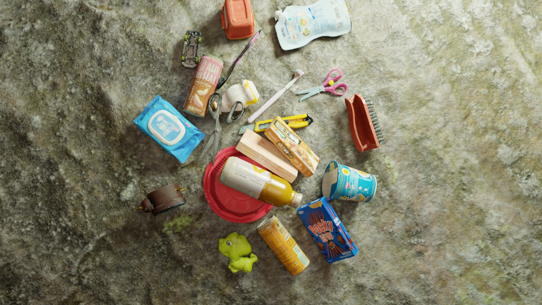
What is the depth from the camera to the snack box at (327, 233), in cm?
94.5
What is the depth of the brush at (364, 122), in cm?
97.4
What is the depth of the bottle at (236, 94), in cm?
94.5
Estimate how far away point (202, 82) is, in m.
0.91
